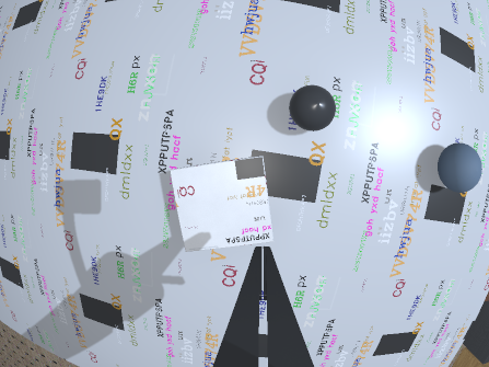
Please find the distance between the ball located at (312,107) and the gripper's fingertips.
approx. 4.7 in
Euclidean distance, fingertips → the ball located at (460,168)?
approx. 8.6 in
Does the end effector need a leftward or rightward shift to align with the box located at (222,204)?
left
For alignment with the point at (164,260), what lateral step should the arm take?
left by 4.3 in
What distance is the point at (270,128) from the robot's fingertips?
approx. 5.1 in
